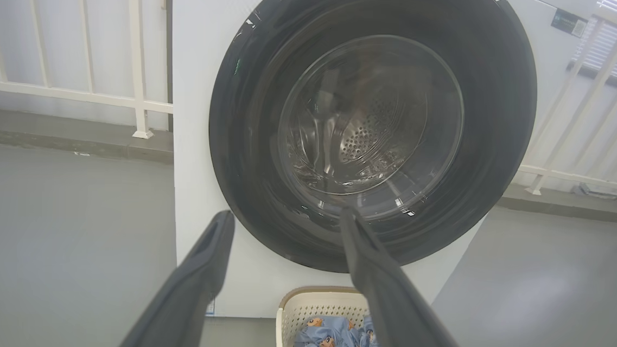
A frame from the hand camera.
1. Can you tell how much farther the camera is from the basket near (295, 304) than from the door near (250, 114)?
Seen from the camera, the basket near (295, 304) lies further off than the door near (250, 114) by about 18.2 cm.
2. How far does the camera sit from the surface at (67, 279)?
In camera coordinates, the surface at (67, 279) has a depth of 57.1 cm.
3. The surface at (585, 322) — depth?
From the lens, the surface at (585, 322) is about 80.4 cm away.
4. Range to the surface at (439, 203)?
From where the picture was taken, the surface at (439, 203) is about 46.4 cm away.
